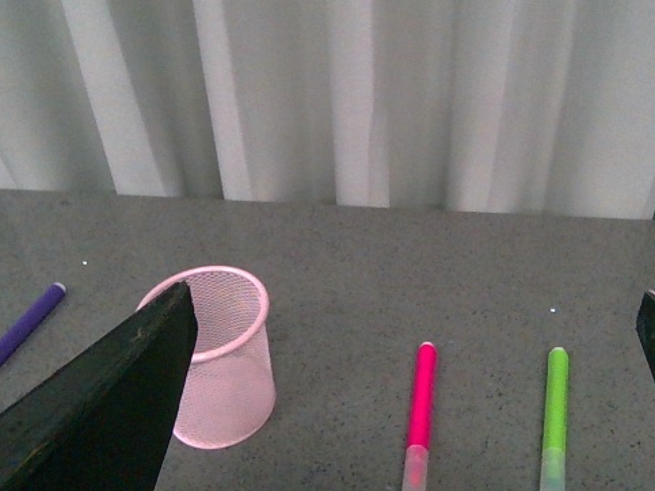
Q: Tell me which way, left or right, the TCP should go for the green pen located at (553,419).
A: Right
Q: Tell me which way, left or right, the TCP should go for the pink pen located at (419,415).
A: Right
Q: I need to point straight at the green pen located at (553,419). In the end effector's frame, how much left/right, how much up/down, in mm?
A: 128 mm right / 272 mm down
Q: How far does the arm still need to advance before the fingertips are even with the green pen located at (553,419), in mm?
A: 172 mm
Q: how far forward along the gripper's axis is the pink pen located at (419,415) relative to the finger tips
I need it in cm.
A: 17.8 cm
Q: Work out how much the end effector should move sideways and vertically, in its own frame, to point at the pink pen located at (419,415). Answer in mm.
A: 32 mm right / 276 mm down
